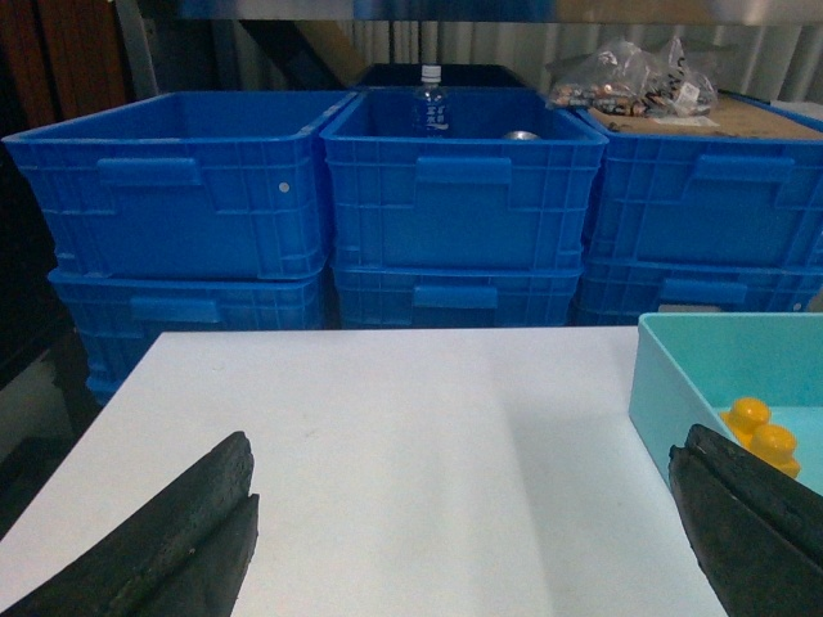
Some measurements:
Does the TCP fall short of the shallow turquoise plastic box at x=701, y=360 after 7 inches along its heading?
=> yes
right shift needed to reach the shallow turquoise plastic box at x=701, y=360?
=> yes
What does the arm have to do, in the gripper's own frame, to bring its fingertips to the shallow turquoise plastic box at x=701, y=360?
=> right by 9.5 inches, down by 7.7 inches and forward by 12.0 inches
